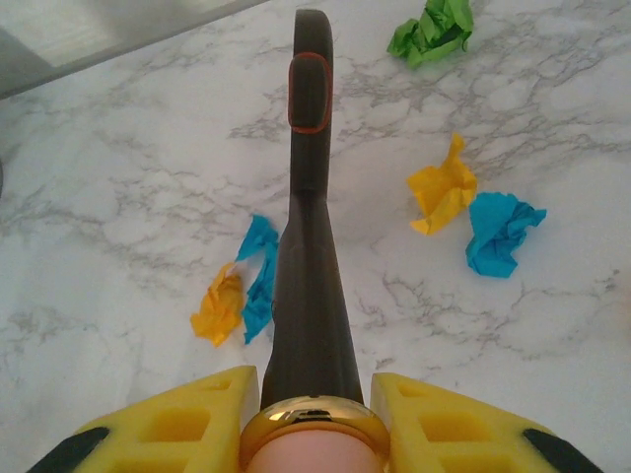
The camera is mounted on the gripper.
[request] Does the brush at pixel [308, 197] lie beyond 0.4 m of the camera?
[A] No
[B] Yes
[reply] [A]
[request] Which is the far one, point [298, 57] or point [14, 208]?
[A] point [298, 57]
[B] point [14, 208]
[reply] [B]
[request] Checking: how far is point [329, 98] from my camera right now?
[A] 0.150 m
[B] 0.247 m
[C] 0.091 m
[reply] [A]
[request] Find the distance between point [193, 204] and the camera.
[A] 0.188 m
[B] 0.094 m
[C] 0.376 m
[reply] [C]
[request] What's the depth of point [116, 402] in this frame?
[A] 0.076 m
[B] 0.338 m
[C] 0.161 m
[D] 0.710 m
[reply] [B]
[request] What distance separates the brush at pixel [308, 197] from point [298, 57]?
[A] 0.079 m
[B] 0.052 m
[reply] [B]
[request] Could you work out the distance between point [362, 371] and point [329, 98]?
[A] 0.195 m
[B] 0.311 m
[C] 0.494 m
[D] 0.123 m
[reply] [A]
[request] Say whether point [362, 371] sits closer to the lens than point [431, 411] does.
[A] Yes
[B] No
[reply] [B]
